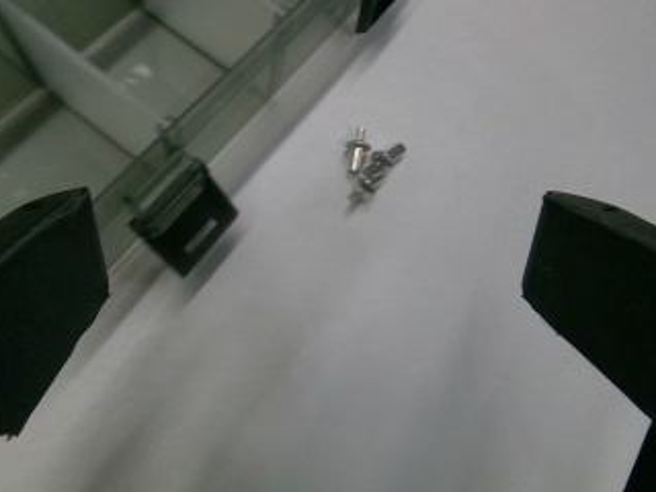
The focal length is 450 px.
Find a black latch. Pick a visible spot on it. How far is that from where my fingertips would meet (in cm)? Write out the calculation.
Where the fingertips would meet: at (308, 226), depth ≈ 10.8 cm
Black latch: at (187, 214), depth ≈ 12.7 cm
Forward = object depth - fingertip depth = 12.7 - 10.8 = 1.9 cm
Right of the fingertips ≈ -3.4 cm
Down from the fingertips ≈ -0.4 cm
Total distance = √(forward² + right² + down²) = √(1.9² + (-3.4)² + (-0.4)²) = 3.9 cm
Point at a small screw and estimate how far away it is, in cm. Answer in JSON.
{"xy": [357, 146], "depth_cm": 16.1}
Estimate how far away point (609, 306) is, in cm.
7.3
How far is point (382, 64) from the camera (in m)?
0.178
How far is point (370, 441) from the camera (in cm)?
13.5
